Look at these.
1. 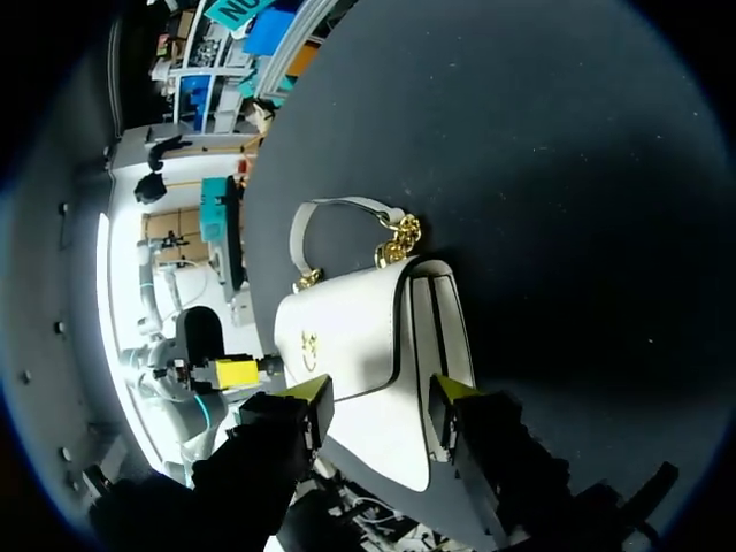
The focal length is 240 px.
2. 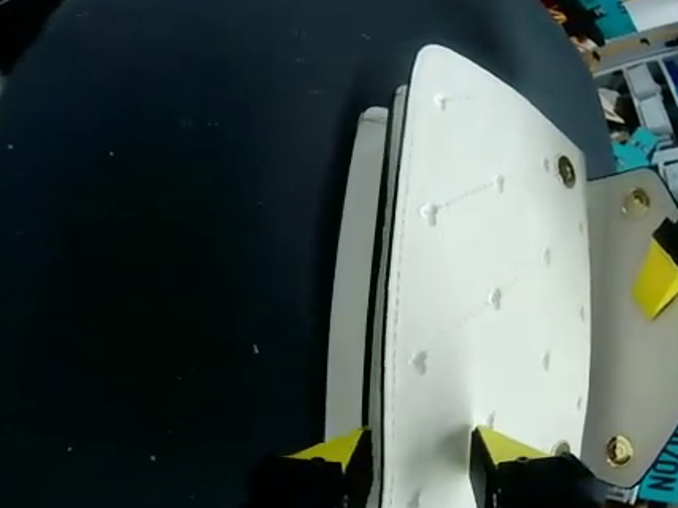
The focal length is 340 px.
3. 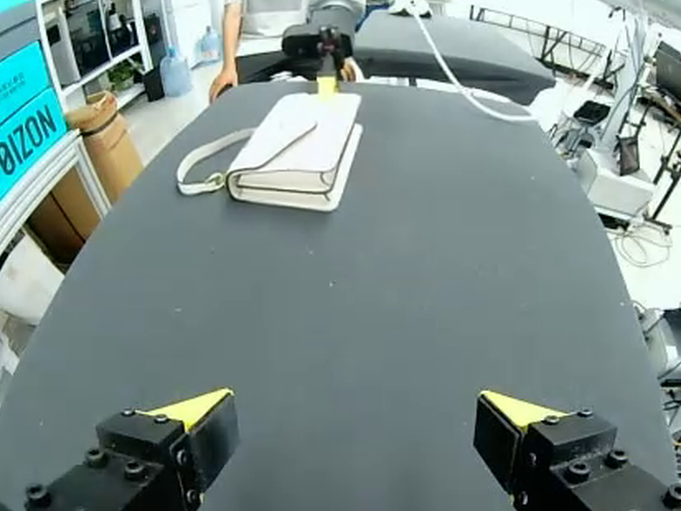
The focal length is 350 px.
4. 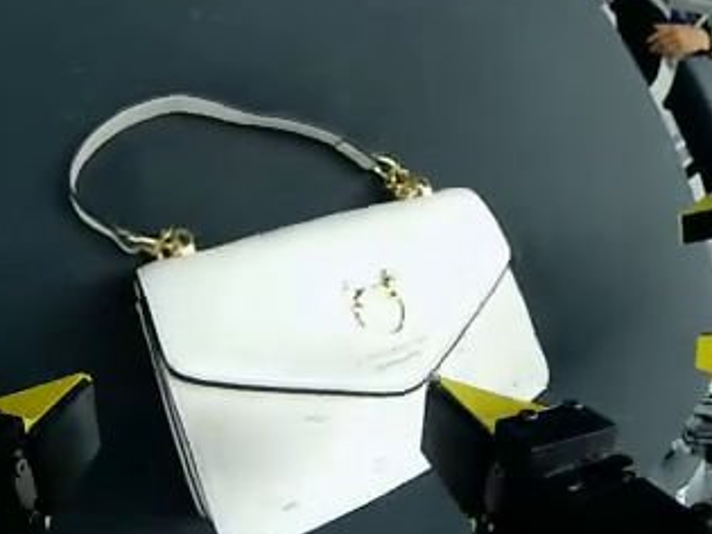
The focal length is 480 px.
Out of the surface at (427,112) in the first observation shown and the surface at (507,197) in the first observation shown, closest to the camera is the surface at (507,197) in the first observation shown.
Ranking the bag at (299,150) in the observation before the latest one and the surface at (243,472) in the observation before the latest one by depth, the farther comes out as the bag at (299,150) in the observation before the latest one.
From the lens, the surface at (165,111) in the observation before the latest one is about 277.6 cm away.
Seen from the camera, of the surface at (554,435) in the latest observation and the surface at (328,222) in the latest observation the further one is the surface at (328,222) in the latest observation.
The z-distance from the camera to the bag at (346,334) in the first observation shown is 13.3 cm.
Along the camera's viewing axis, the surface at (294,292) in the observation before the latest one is 32.6 cm out.
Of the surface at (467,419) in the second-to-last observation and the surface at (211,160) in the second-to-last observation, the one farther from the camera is the surface at (211,160) in the second-to-last observation.
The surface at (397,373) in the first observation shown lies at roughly 10.4 cm from the camera.
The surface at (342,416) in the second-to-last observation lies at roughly 24.5 cm from the camera.
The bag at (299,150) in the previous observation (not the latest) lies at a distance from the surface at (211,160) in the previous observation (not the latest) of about 19.0 cm.
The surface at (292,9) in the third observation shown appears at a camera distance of 121.7 cm.
